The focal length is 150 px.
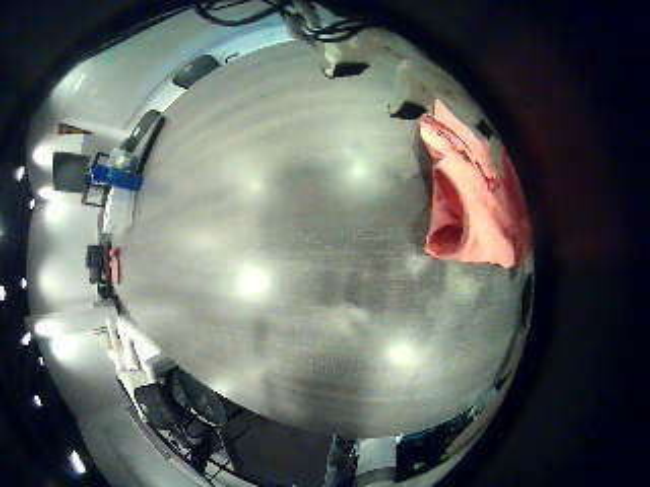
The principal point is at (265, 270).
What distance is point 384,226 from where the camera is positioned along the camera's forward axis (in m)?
0.136

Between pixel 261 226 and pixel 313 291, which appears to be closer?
pixel 313 291

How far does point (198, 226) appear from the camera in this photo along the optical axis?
268mm

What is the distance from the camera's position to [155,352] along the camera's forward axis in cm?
106.5

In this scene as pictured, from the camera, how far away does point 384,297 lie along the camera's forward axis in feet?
0.456

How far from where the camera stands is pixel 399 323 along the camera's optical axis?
0.426ft

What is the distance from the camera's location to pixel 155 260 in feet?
1.168

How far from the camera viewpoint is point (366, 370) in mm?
144

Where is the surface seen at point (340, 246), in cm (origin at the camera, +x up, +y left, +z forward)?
(2.7, -8.6, 16.1)

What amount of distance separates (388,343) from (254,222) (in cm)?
23.6

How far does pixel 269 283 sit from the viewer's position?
20.3 cm

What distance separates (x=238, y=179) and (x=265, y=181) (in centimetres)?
5.2

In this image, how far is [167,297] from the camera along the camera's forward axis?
32.8cm

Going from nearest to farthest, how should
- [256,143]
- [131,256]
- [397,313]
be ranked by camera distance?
[397,313]
[256,143]
[131,256]

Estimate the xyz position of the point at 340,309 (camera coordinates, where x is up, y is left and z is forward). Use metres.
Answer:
(-0.046, -0.088, 0.162)

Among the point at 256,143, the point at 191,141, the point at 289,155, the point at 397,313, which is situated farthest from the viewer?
the point at 191,141

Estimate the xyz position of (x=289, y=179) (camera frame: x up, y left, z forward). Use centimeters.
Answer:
(12.3, -3.4, 18.6)

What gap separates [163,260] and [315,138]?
0.397 m

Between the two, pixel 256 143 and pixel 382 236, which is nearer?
pixel 382 236

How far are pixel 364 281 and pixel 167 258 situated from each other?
38.4cm

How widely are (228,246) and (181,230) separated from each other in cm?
14.2

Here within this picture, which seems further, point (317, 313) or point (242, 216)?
point (242, 216)

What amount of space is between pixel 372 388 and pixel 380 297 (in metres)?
0.127
